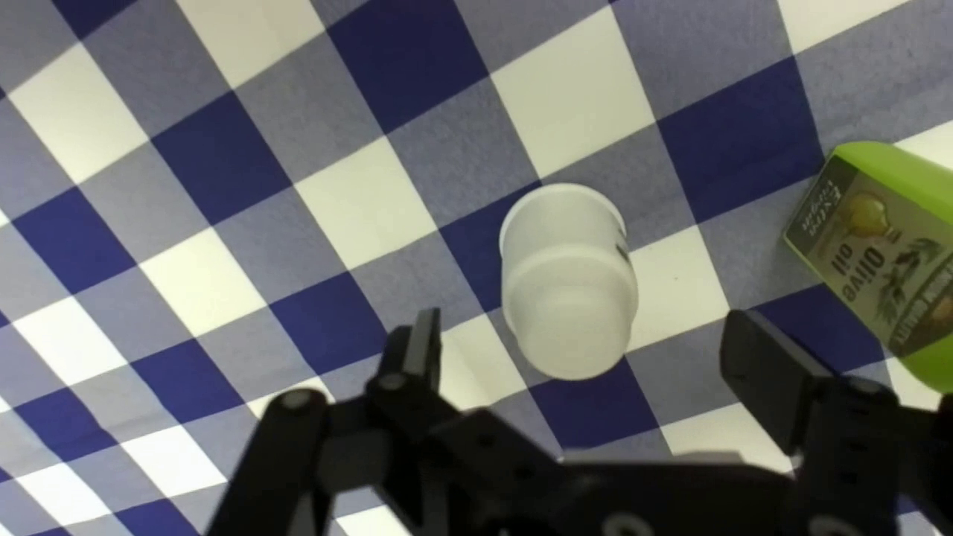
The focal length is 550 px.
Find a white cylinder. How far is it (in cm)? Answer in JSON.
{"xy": [569, 298], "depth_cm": 14.6}
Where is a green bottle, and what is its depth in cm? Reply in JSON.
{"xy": [890, 256], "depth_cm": 13.5}
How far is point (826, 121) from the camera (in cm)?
18.1
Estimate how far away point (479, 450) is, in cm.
9.0
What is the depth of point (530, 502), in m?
0.079
